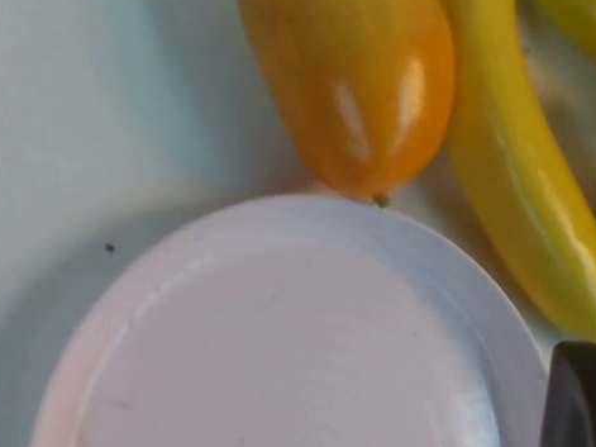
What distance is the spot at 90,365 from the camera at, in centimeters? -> 24.9 cm.
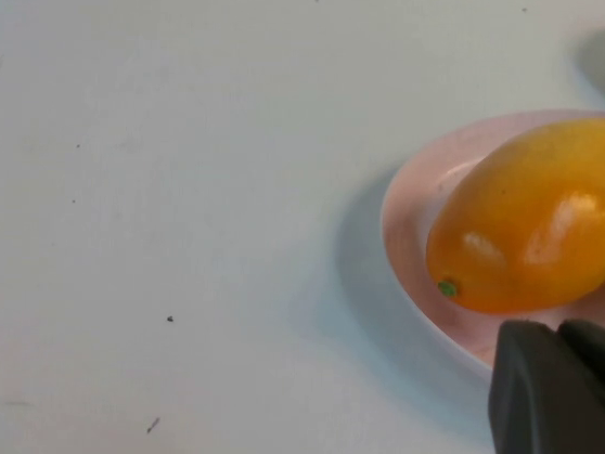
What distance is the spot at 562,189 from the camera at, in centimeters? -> 24.9 cm.
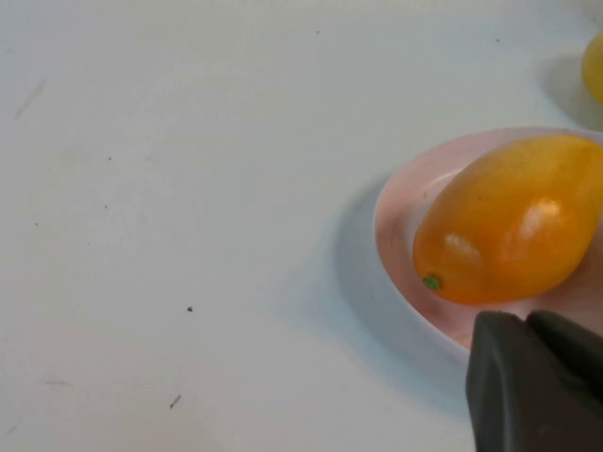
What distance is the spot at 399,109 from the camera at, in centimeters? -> 41.5 cm.
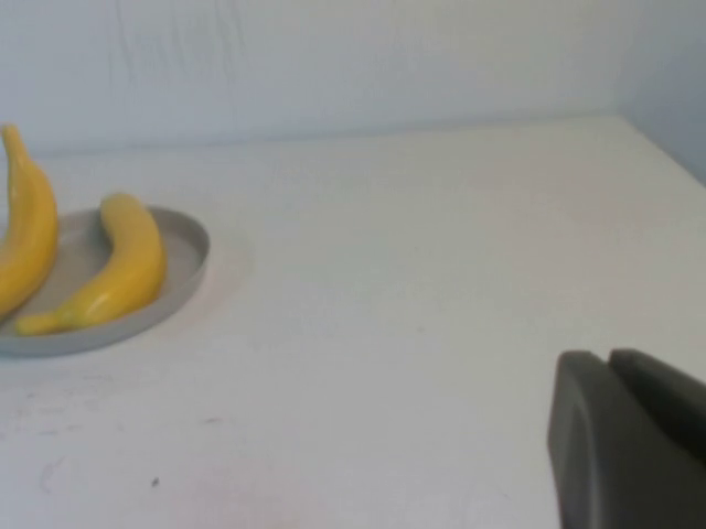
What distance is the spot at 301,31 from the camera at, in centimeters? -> 62.5 cm.
